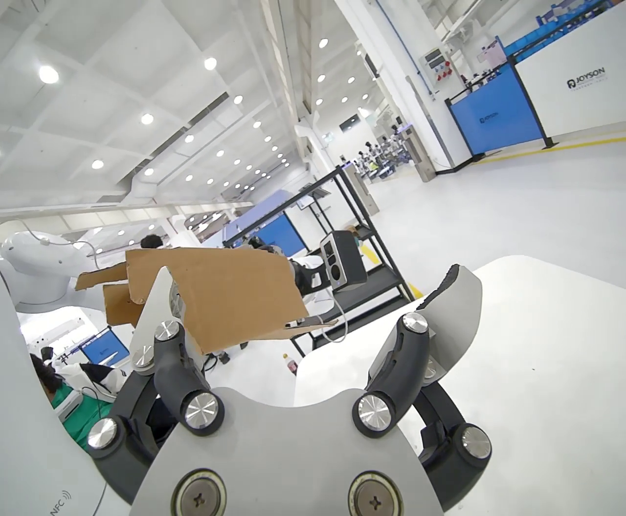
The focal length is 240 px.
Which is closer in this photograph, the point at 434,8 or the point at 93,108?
the point at 93,108

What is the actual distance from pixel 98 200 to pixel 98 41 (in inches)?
119.21

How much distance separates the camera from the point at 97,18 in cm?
215.0

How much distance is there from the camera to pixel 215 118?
177.12 inches

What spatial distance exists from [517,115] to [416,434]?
4.149 meters

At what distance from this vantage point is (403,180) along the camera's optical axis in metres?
5.200

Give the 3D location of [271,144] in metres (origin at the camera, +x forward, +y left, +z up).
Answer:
(5.643, 0.676, 2.650)

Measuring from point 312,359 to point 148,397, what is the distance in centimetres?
61.0

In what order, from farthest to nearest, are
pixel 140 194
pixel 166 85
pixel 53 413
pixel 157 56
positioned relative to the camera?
pixel 140 194, pixel 166 85, pixel 157 56, pixel 53 413

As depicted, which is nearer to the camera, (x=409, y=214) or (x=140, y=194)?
(x=409, y=214)

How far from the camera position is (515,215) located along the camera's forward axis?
189.7cm

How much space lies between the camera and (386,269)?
60.74 inches

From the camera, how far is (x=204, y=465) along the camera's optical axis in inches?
1.99

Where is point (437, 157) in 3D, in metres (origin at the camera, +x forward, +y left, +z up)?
(3.902, -2.382, 1.685)

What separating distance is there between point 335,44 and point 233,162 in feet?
10.693

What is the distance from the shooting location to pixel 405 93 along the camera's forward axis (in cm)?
353.5

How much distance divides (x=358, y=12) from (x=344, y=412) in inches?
187.41

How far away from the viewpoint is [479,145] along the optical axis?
349.4 centimetres

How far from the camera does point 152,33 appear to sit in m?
2.612

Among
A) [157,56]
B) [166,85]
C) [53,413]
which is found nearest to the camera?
[53,413]

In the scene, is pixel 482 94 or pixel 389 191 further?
pixel 389 191

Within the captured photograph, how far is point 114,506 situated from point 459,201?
3543 mm

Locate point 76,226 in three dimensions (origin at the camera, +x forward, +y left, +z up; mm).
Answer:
(4061, 3900, 504)
